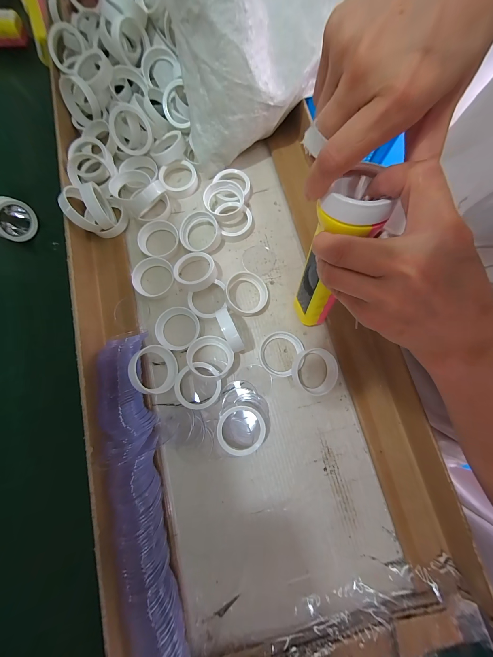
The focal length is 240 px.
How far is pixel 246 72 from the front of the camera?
0.261 metres

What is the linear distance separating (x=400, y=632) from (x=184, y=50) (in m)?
0.653

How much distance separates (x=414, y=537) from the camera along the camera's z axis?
0.251 meters

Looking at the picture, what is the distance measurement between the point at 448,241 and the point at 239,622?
1.227ft

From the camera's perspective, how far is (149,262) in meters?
0.309

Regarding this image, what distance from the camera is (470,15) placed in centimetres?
10.2

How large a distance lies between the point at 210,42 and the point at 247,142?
9.3 cm

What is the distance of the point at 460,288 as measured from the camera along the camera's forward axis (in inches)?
5.35

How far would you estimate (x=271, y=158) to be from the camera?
0.351m

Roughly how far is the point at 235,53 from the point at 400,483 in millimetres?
496

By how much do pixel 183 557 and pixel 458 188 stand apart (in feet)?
1.470

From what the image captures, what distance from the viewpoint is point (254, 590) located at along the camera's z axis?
24.4 cm

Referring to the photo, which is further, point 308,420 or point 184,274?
point 184,274

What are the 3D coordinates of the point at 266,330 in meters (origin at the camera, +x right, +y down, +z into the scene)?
(0.025, 0.003, 0.303)

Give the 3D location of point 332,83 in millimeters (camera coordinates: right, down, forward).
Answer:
(47, -133, 129)

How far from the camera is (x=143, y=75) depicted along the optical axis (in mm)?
350

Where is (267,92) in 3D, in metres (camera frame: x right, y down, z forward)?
(0.025, -0.278, 0.279)

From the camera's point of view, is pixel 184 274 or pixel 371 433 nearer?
pixel 371 433

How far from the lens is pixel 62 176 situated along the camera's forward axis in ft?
1.016

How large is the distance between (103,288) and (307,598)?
0.422 metres
